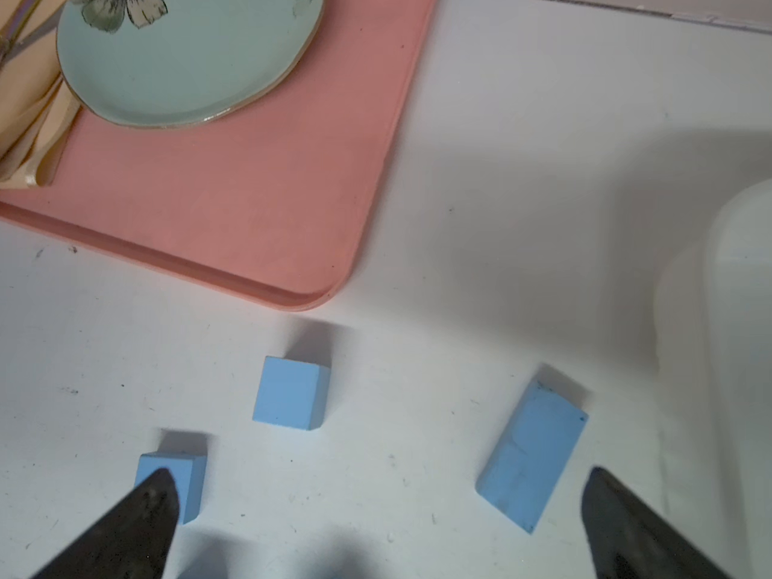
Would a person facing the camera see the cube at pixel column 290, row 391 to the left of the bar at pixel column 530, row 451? no
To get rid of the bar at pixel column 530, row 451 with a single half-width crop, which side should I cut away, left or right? right
